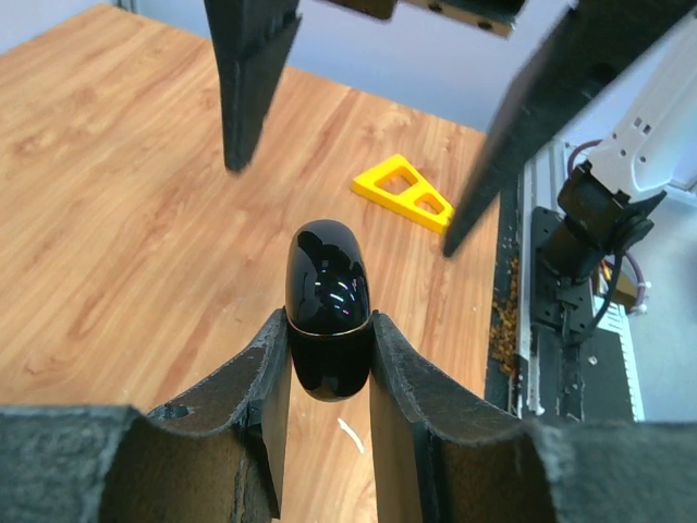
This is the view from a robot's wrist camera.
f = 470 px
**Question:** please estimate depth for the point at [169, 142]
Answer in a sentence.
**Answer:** The distance from the camera to the point at [169, 142] is 22.8 inches.

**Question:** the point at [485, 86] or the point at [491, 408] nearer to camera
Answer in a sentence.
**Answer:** Of the point at [485, 86] and the point at [491, 408], the one in front from the camera's view is the point at [491, 408].

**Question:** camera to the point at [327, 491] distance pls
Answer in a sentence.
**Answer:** In this image, the depth of the point at [327, 491] is roughly 14.1 inches.

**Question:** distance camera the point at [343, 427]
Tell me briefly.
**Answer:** The point at [343, 427] is at a depth of 15.5 inches.

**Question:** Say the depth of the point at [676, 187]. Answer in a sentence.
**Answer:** The camera sees the point at [676, 187] at a depth of 30.4 inches.

